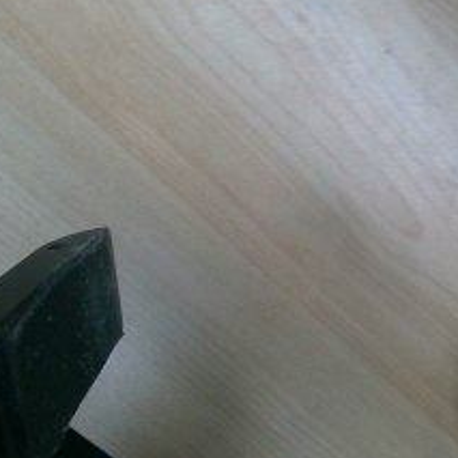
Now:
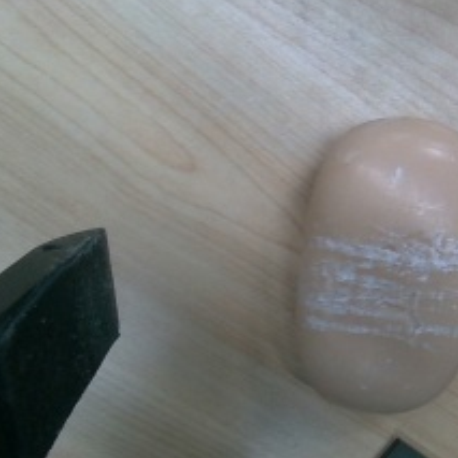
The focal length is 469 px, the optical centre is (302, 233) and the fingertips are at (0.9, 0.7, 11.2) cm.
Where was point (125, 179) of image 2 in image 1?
[354, 236]
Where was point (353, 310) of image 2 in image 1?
out of view
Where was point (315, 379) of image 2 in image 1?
out of view
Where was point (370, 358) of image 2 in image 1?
out of view
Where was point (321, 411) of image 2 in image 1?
out of view
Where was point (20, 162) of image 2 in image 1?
[261, 206]
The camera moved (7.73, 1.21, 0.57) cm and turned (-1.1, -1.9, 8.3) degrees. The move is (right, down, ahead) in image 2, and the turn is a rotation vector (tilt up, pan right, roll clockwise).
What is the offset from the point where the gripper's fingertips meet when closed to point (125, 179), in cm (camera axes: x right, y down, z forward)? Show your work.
Same point in image 1: (354, 236)
Lens distortion: small
Corrected for the turn = (354, 236) rotated by (1.1, 1.9, -8.3) degrees = (369, 218)
Disparity in x = 369 - 125 = 244 px
Pixels from centre = 369 - 302 = 67 px
Depth = (focal length * move right - pixels from centre * move ahead) / disparity = (469 * 7.73 - 67 * 0.57) / 244 = (3625.37 - 38.19) / 244 = 3587.18 / 244 = 14.7 cm
Right of the camera = (x - centre x) * depth / focal length = (125 - 302) * 14.7 / 469 = -5.5 cm
Down from the camera = (y - centre y) * depth / focal length = (179 - 233) * 14.7 / 469 = -1.7 cm
Offset = (right, down, depth) - fingertips = (-5.5, -1.7, 14.7) - (0.9, 0.7, 11.2) = (-6.4, -2.4, 3.5) cm
Between the fingers? no
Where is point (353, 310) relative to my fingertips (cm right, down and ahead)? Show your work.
Same point in image 1: out of view, so can't triangulate
Depth by eye ~ 13.7 cm
Right of the camera = (x - centre x) * depth / focal length = (353 - 302) * 13.7 / 469 = 1.5 cm
Down from the camera = (y - centre y) * depth / focal length = (310 - 233) * 13.7 / 469 = 2.2 cm
Offset = (right, down, depth) - fingertips = (1.5, 2.2, 13.7) - (0.9, 0.7, 11.2) = (0.6, 1.5, 2.5) cm
Between the fingers? no
